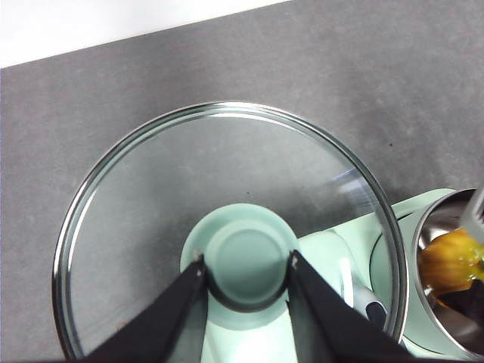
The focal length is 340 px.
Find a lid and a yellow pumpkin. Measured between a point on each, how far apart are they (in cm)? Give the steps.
Lid: at (200, 159), depth ≈ 46.2 cm
Yellow pumpkin: at (451, 261), depth ≈ 33.0 cm
Gap across the image ≈ 27.9 cm
Depth gap = 46.2 − 33.0 = 13.2 cm
Straight-line distance = √(gap across the image² + depth gap²) = √(27.9² + 13.2²) = 30.9 cm
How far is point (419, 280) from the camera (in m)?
0.295
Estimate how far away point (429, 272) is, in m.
0.340
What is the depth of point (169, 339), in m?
0.073
